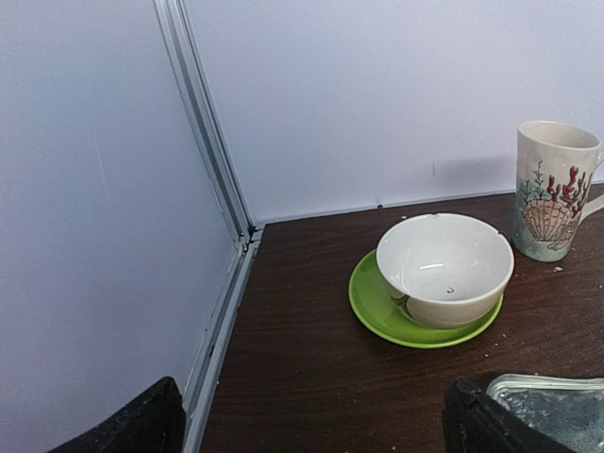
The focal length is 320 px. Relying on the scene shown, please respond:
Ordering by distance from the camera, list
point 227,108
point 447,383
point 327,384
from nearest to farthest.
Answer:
point 447,383 → point 327,384 → point 227,108

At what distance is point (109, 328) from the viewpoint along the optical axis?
0.711 ft

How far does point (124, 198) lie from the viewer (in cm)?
25.9

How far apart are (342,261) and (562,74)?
445 mm

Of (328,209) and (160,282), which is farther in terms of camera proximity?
(328,209)

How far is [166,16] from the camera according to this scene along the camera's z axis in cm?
32.7

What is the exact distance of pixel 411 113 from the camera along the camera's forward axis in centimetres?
41.0

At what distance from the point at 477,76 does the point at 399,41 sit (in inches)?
4.79

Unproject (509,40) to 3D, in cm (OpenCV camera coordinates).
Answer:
(28.0, -27.5, 32.7)

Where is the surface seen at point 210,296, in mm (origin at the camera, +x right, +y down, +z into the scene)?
(-130, 80, 399)

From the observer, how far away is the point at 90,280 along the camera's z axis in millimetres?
205

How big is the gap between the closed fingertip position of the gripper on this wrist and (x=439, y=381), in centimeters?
17.7

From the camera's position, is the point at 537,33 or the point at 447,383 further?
the point at 537,33

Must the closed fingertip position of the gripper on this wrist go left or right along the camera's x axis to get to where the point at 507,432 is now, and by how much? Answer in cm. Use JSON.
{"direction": "right", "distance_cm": 4.7}

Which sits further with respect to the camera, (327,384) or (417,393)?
(327,384)

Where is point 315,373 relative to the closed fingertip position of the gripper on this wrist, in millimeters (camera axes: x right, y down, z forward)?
(4, 66, 164)

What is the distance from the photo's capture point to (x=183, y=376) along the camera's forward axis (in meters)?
0.298

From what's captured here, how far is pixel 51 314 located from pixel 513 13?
60.1 centimetres

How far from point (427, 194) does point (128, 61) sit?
1.471 feet

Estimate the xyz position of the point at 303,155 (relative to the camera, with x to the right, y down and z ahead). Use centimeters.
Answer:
(-0.9, -11.9, 45.9)

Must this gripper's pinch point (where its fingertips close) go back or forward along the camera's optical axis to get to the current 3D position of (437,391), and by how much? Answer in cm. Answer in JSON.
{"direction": "forward", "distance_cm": 12.2}

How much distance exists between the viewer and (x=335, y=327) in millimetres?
296

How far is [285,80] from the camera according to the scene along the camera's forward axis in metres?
0.400

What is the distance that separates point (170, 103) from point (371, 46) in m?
0.272

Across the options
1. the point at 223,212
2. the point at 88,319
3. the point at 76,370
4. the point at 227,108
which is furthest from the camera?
the point at 223,212

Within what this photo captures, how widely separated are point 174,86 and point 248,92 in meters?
0.106

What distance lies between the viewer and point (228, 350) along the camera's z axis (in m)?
0.296
